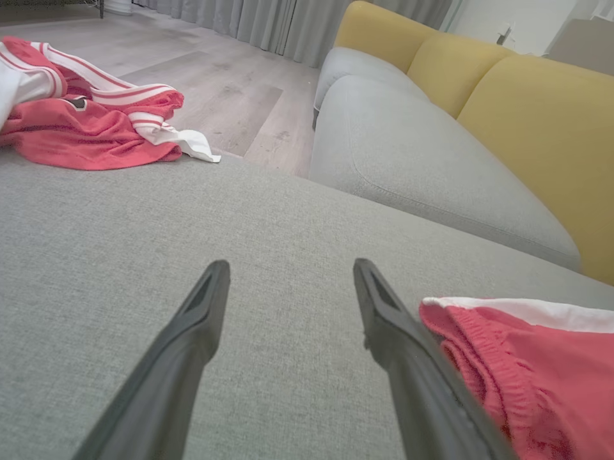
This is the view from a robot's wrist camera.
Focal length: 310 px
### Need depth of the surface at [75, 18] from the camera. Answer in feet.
7

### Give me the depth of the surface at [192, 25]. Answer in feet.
10

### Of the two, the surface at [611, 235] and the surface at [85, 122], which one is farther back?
surface at [611, 235]

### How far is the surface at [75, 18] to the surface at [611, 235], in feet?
10

